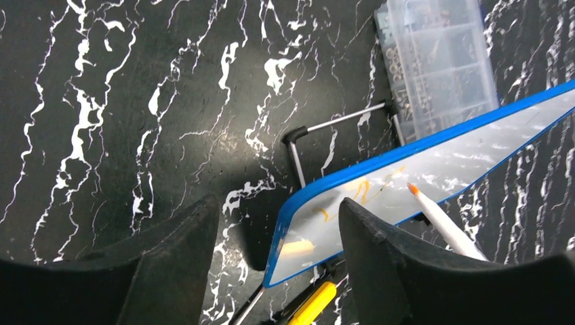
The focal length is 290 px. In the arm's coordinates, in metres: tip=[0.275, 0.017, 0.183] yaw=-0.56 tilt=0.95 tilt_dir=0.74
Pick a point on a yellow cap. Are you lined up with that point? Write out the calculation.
Yellow cap: at (324, 294)
Going straight down, the gripper lands at: (277, 200)
Error right in the image ≈ 0.113 m
Error up in the image ≈ -0.125 m
Image right, in the arm's axes = (cos(yaw), sin(yaw)) = (cos(-0.56), sin(-0.56)) = (0.847, -0.531)
Image up, in the arm's axes = (-sin(yaw), cos(yaw)) = (0.531, 0.847)
Move = error right × image right + error up × image up = 0.113 × (0.847, -0.531) + (-0.125) × (0.531, 0.847) = (0.029, -0.166) m
Goal = tip + move = (0.275, 0.017) + (0.029, -0.166) = (0.304, -0.149) m
Distance to move = √(0.029² + (-0.166)²) = 0.169 m
Lined up (within 0.02 m)? 0.169 ≥ 0.02, so no
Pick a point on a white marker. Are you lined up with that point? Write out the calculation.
White marker: at (455, 238)
Going straight down, the gripper lands at: (277, 200)
Error right in the image ≈ 0.084 m
Error up in the image ≈ -0.018 m
Image right, in the arm's axes = (cos(yaw), sin(yaw)) = (cos(-0.56), sin(-0.56)) = (0.847, -0.531)
Image up, in the arm's axes = (-sin(yaw), cos(yaw)) = (0.531, 0.847)
Move = error right × image right + error up × image up = 0.084 × (0.847, -0.531) + (-0.018) × (0.531, 0.847) = (0.062, -0.060) m
Goal = tip + move = (0.275, 0.017) + (0.062, -0.060) = (0.337, -0.043) m
Distance to move = √(0.062² + (-0.060)²) = 0.086 m
Lined up (within 0.02 m)? 0.086 ≥ 0.02, so no
